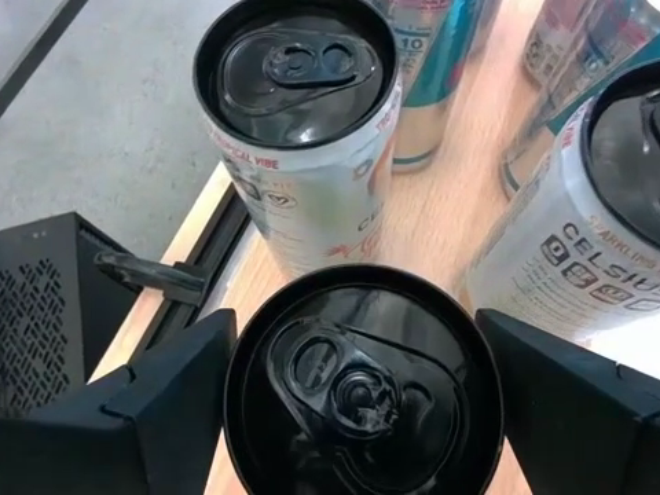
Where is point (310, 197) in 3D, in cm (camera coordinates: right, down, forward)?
(-0.6, -1.4, 12.8)

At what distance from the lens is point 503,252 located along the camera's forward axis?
15.2 centimetres

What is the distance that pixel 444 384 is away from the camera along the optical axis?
0.290 ft

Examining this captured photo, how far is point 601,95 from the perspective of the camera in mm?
110

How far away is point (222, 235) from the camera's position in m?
0.30

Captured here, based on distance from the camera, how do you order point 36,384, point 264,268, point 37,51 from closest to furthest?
point 264,268, point 36,384, point 37,51

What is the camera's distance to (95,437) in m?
0.05

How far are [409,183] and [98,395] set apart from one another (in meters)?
0.23

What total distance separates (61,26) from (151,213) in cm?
91.2

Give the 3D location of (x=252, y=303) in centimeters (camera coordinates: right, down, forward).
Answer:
(-4.3, 3.0, 24.3)

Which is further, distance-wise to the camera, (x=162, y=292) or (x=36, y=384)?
(x=36, y=384)

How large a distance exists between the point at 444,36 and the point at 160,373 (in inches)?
6.77

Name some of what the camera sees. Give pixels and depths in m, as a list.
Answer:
- black-topped can (365, 378): 0.086 m
- black lid (300, 116): 0.115 m

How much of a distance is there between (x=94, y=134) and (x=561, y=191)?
5.103 feet

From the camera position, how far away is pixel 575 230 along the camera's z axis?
0.355ft

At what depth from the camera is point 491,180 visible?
267 mm

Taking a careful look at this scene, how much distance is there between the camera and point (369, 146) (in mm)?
119

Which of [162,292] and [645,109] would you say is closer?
[645,109]
